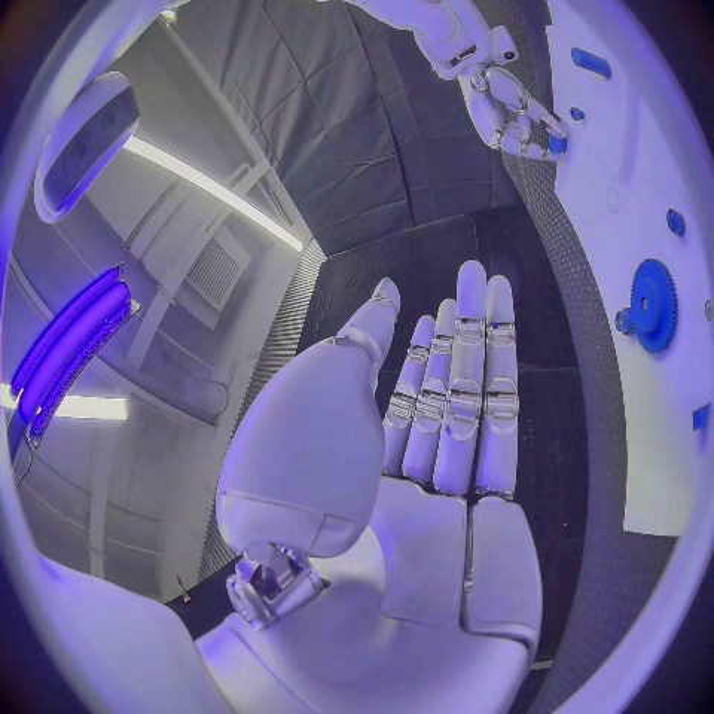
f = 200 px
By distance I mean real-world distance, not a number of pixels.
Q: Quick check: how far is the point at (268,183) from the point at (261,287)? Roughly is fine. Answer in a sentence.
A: The direct distance between the point at (268,183) and the point at (261,287) works out to 4 feet.
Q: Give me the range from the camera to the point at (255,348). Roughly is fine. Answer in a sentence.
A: The depth of the point at (255,348) is 6 feet.
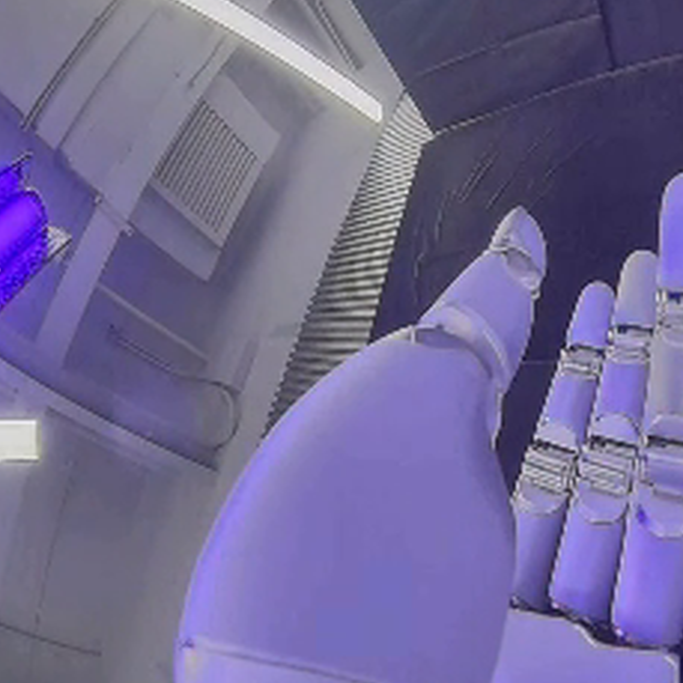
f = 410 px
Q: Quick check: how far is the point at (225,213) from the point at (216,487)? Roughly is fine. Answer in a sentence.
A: The direct distance between the point at (225,213) and the point at (216,487) works out to 4 feet.
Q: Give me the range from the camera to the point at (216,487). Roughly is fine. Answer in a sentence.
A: The depth of the point at (216,487) is 6 feet.
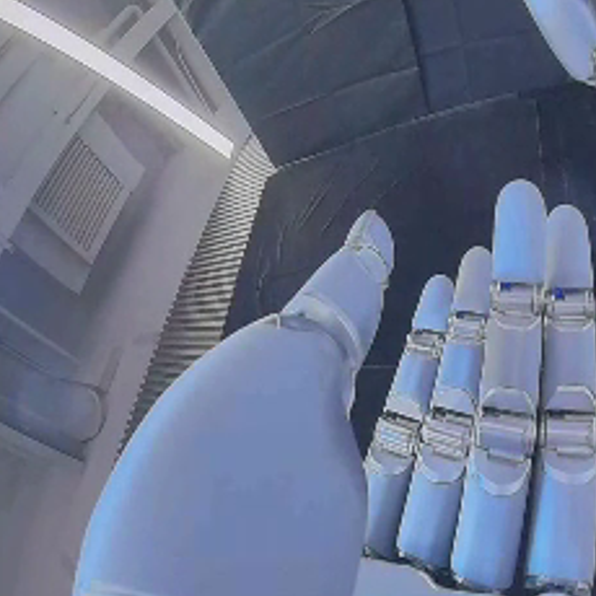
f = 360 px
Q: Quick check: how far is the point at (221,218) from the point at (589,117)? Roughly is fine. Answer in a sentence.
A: The direct distance between the point at (221,218) and the point at (589,117) works out to 5 feet.
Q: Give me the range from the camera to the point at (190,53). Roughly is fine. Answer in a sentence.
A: The depth of the point at (190,53) is 7 feet.
